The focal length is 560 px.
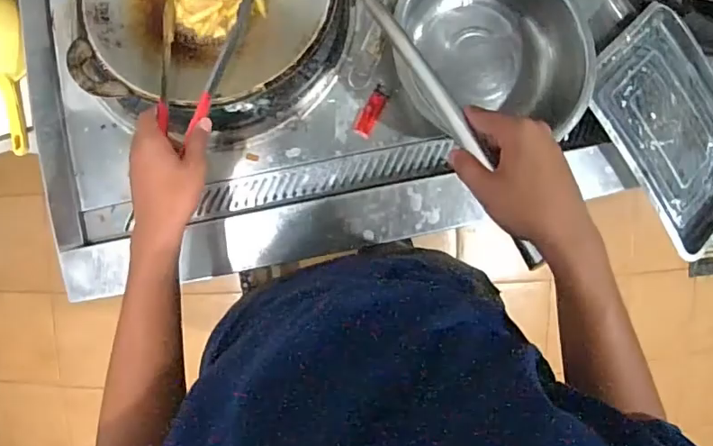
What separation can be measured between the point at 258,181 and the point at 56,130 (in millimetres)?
303

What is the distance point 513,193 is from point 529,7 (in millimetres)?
467

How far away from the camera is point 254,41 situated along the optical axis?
27.82 inches

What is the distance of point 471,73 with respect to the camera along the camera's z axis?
2.573 ft

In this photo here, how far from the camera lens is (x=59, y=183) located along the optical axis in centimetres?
70.6

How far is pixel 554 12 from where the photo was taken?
0.723m

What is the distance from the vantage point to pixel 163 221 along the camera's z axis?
0.503 m

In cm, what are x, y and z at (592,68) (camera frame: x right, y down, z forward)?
(33.1, -20.8, 69.3)

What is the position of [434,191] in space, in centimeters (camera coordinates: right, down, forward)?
(10.5, -4.2, 74.2)

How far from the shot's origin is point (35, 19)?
0.665 m

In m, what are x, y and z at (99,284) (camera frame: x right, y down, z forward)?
(-0.351, 0.086, 0.702)

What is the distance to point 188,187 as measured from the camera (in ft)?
1.707

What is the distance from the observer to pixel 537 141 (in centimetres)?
42.2

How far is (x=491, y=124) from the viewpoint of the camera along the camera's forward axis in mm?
447
